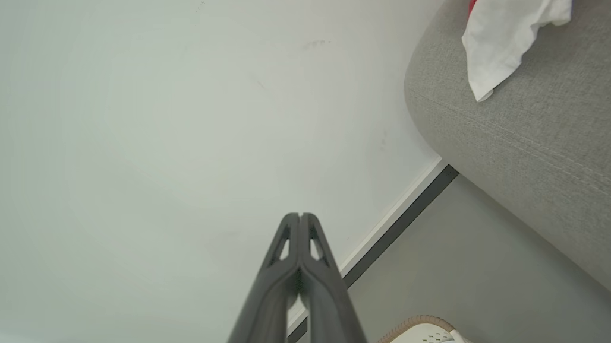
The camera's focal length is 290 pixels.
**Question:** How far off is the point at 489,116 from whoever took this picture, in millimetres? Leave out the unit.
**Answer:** 258

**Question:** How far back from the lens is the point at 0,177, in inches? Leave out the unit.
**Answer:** 21.2

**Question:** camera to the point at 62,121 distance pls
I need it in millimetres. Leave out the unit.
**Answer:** 516

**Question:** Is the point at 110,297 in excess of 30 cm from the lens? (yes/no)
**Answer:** Yes.

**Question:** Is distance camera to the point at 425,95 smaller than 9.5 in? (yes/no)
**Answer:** No.

